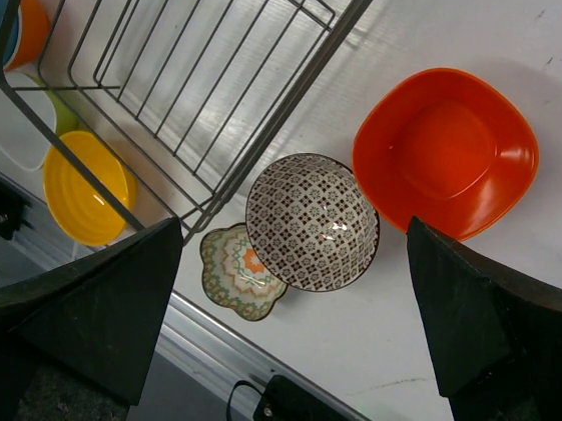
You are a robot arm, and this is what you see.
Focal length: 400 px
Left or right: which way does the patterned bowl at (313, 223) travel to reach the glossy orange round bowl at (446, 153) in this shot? Right.
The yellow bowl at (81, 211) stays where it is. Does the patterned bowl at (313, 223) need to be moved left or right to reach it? Left.
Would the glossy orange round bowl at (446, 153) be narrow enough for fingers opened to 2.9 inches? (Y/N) N.
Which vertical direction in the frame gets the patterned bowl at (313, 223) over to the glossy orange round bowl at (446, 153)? Up.
